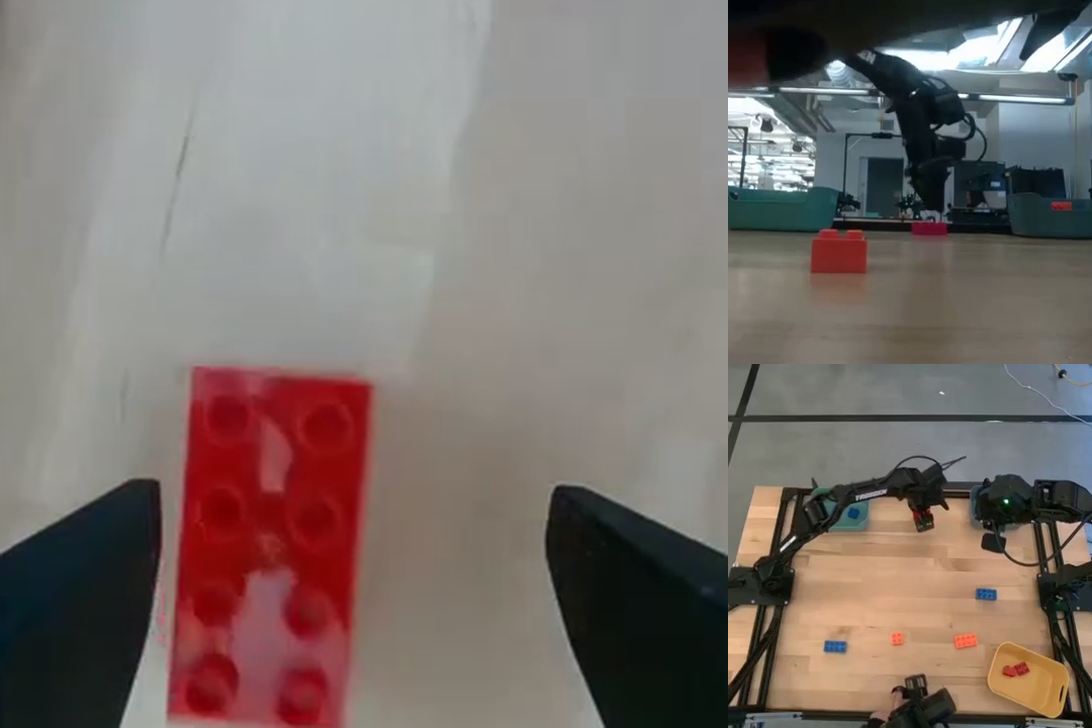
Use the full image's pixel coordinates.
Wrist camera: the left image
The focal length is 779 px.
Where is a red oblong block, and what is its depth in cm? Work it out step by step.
Location: (278, 552)
Endpoints: (178, 544), (357, 559)
Span in the image = sqrt((357 - 178)^2 + (559 - 544)^2) = 180 px
Physical span ≈ 3.1 cm
Distance from the camera = focal length * physical span / span in the image = 779 * 3.1 / 180 = 13.4 cm
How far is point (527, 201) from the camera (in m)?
0.146
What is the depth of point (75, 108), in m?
0.154
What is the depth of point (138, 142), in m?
0.153
